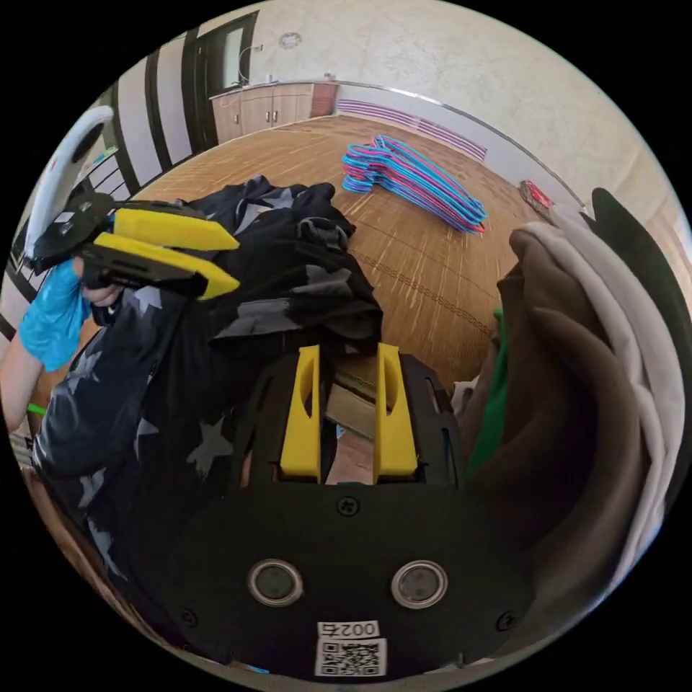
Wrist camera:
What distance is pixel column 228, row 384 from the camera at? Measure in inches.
7.9 inches
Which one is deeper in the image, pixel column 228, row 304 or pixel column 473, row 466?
pixel column 228, row 304
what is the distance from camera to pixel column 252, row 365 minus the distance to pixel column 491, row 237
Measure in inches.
-9.9 inches
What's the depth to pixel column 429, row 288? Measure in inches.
12.5 inches
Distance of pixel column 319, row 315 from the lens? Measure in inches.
9.3 inches
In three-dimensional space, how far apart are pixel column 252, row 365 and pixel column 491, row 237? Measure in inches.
27.3 inches
